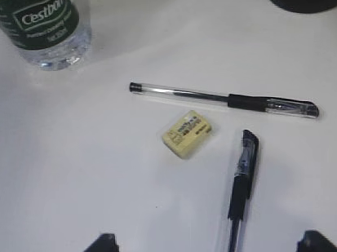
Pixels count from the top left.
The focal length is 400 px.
Which way must you shift to be aligned with the eraser at [186, 134]: left or right? -> left
Tell me the along-axis distance from the gripper's tips to the eraser at [186, 134]. In m, please. No need to be exact. -> 0.17
